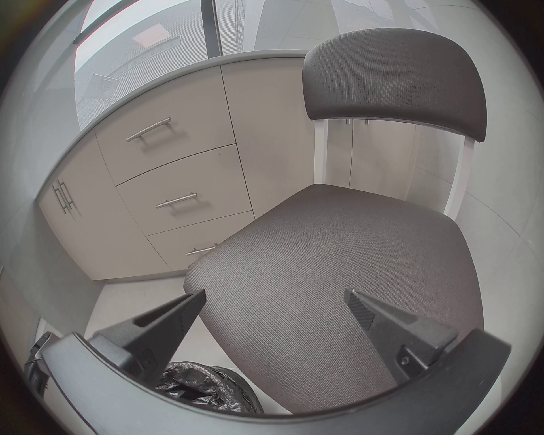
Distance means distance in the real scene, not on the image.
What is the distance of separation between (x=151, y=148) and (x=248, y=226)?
0.380 metres

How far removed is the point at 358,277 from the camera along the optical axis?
0.130 meters

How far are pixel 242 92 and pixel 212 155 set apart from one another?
190 mm

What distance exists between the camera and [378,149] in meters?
0.449

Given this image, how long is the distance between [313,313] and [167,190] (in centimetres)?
50.0

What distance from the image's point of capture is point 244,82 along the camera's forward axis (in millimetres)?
290

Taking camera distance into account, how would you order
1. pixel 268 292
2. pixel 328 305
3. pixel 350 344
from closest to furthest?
1. pixel 350 344
2. pixel 328 305
3. pixel 268 292

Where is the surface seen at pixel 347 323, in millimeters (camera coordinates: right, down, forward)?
(62, 87, 96)

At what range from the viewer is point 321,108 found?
0.882 ft

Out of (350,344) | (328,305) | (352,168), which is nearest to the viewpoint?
(350,344)

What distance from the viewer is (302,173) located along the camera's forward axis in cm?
46.9

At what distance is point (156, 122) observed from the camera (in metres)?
0.289

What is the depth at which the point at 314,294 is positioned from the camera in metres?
0.126

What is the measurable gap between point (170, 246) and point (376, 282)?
65.9 cm

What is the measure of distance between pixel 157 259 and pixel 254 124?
671mm

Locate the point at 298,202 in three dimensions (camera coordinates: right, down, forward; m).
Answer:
(0.053, -0.029, 0.287)

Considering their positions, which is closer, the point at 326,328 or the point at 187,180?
the point at 326,328

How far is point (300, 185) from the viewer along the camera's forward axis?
1.608 ft

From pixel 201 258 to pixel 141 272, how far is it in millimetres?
722

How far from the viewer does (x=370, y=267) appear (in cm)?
13.6

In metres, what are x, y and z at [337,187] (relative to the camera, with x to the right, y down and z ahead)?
(0.157, -0.072, 0.328)

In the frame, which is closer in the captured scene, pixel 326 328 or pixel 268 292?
pixel 326 328

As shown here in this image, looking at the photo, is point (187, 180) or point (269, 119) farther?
point (187, 180)
